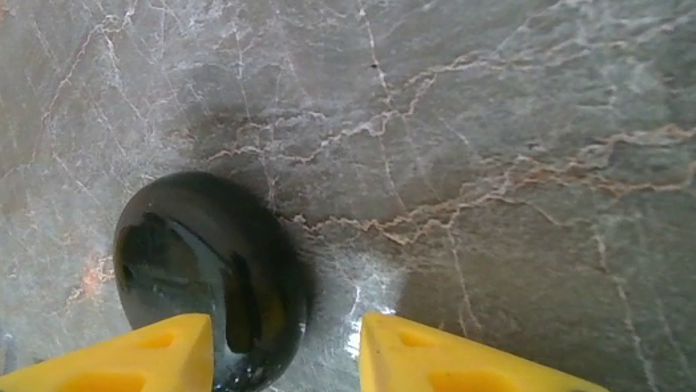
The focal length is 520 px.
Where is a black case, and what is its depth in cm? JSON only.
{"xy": [202, 271], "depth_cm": 9.7}
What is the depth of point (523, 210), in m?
0.076
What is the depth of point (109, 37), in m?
0.137
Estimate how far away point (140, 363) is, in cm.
7.1
